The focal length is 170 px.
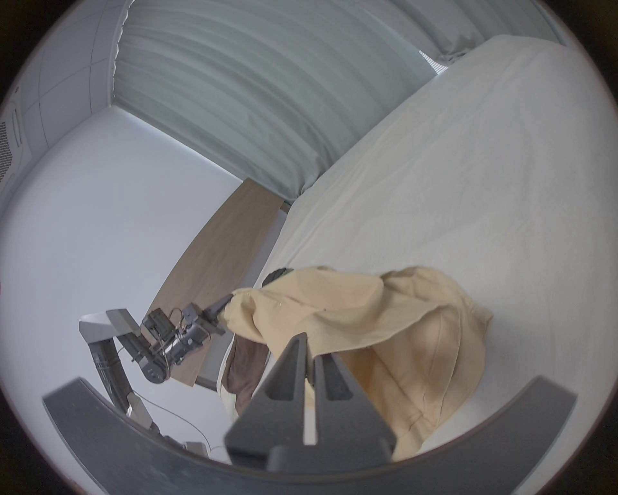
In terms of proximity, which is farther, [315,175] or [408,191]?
[315,175]

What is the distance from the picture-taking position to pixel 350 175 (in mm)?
663

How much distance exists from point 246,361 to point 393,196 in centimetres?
61.7

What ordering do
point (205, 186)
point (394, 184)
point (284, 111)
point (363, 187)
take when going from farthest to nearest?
point (205, 186) > point (284, 111) > point (363, 187) > point (394, 184)

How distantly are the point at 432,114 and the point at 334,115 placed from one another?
67.7cm

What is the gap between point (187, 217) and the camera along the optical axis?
39.85 inches

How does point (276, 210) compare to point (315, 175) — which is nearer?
point (315, 175)

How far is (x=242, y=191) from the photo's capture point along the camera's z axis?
4.150 ft

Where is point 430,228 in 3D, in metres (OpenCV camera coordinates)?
(0.194, -0.032, 0.229)

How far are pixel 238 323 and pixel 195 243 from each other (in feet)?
2.89

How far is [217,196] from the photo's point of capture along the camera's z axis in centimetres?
121.4

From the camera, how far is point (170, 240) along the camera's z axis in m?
0.89

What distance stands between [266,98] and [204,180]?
80.0cm

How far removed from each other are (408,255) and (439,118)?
44.5 centimetres

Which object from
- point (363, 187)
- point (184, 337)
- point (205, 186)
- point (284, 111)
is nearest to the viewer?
point (184, 337)

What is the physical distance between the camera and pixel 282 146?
1093mm

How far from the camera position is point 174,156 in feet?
3.58

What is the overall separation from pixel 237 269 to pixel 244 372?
0.69 metres

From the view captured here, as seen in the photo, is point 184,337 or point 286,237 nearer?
point 184,337

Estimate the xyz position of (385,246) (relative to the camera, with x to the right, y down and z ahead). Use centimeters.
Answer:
(14.5, -0.4, 29.7)

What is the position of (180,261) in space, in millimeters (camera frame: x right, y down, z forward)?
(-762, 80, 837)

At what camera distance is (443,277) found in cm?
14.5

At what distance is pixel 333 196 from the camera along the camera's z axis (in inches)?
27.76
